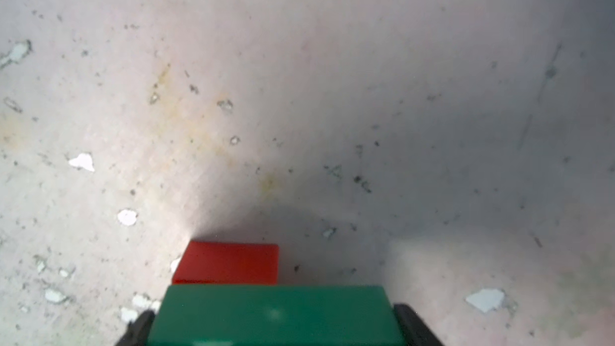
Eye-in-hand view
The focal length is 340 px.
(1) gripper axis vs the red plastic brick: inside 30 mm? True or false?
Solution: True
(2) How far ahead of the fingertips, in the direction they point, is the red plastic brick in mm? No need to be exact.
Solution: 11
